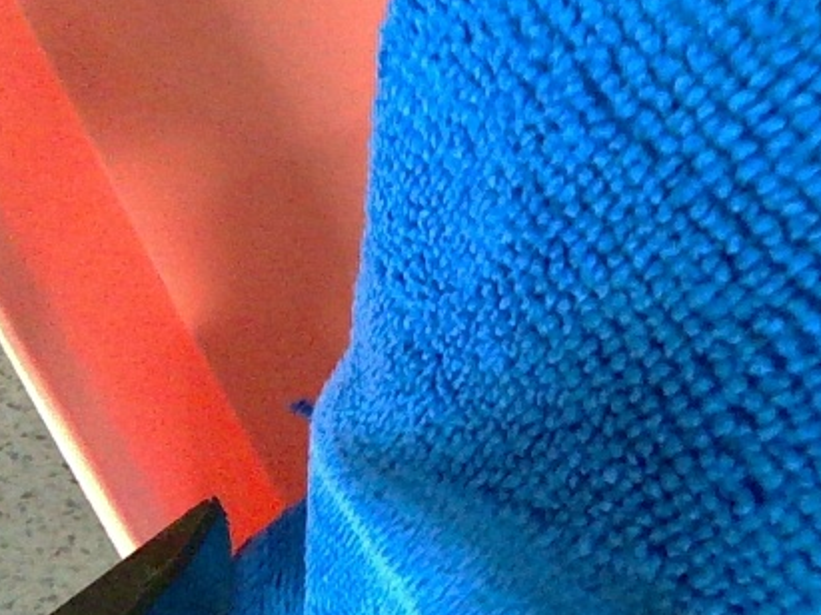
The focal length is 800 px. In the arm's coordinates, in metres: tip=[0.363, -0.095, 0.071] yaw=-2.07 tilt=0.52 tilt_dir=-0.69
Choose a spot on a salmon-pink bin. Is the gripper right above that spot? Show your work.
Salmon-pink bin: pixel (104, 162)
Spot straight below the gripper: (546, 527)
Error right in the image ≈ -0.111 m
Error up in the image ≈ 0.078 m
Image right, in the arm's axes = (cos(yaw), sin(yaw)) = (cos(-2.07), sin(-2.07)) = (-0.479, -0.878)
Image up, in the arm's axes = (-sin(yaw), cos(yaw)) = (0.878, -0.479)
Move = error right * image right + error up * image up = -0.111 * (-0.479, -0.878) + 0.078 * (0.878, -0.479) = (0.122, 0.060) m
Target = tip + move = (0.363, -0.095) + (0.122, 0.060) = (0.485, -0.035) m
Length of the move = sqrt(0.122^2 + 0.060^2) = 0.136 m
Lined up (within 0.02 m)? 0.136 >= 0.02, so no
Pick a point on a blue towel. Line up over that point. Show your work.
Blue towel: pixel (744, 320)
Spot straight below the gripper: (546, 527)
Error right in the image ≈ 0.009 m
Error up in the image ≈ 0.025 m
Image right, in the arm's axes = (cos(yaw), sin(yaw)) = (cos(-2.07), sin(-2.07)) = (-0.479, -0.878)
Image up, in the arm's axes = (-sin(yaw), cos(yaw)) = (0.878, -0.479)
Move = error right * image right + error up * image up = 0.009 * (-0.479, -0.878) + 0.025 * (0.878, -0.479) = (0.018, -0.020) m
Target = tip + move = (0.363, -0.095) + (0.018, -0.020) = (0.381, -0.115) m
Length of the move = sqrt(0.018^2 + (-0.020)^2) = 0.027 m
Lined up already (within 0.02 m)? 0.027 >= 0.02, so no
